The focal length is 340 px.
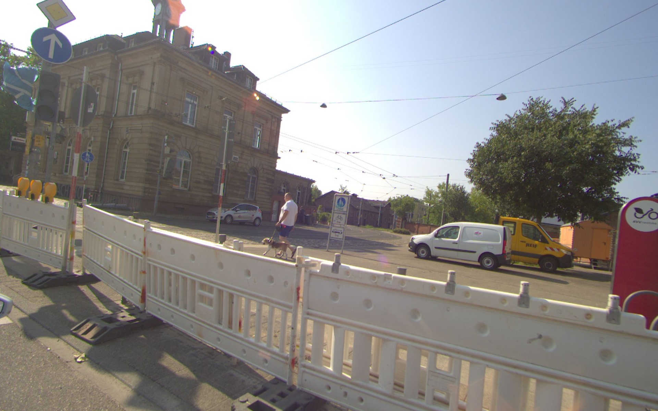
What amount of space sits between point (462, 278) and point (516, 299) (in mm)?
2559

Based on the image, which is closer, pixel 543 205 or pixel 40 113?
pixel 543 205

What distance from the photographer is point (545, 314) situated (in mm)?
6300

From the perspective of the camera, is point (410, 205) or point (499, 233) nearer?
point (499, 233)

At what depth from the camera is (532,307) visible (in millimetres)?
6849

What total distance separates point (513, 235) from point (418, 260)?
5.86 meters

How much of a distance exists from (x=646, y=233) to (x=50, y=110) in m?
38.1

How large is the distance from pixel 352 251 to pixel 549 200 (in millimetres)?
10938

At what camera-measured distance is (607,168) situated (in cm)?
1546

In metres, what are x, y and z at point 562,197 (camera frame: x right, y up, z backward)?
(12.70, 0.89, -18.54)

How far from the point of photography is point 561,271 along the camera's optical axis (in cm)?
1651

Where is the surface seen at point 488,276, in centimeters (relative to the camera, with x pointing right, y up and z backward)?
(529, -200, -1131)

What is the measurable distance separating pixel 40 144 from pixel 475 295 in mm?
39210

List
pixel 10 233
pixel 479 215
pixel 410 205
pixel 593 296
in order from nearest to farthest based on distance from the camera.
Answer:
pixel 10 233, pixel 593 296, pixel 410 205, pixel 479 215

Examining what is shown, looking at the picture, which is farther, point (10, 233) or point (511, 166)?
point (511, 166)

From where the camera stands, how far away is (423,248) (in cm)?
1517

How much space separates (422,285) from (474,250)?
23.4ft

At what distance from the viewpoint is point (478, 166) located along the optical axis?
760 inches

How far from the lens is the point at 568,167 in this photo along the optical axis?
50.8ft

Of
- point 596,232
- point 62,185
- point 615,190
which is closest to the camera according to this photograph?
point 615,190

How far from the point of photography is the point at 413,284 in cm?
766

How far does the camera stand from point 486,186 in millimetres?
19253

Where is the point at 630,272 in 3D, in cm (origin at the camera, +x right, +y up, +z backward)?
(402, -74, -453)
